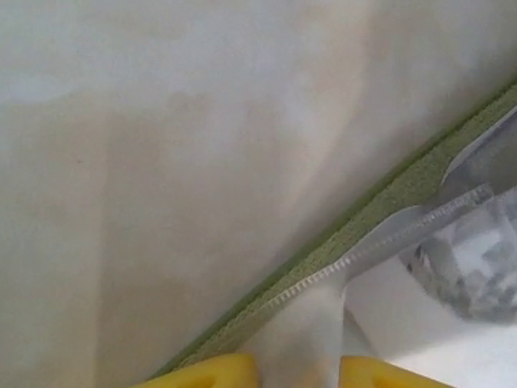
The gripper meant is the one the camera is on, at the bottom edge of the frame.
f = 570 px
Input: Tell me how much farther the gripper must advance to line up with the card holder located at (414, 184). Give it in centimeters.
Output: 2.7
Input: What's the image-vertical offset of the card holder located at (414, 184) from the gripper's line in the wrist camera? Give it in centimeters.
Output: 2.3 up
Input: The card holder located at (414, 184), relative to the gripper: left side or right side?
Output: right
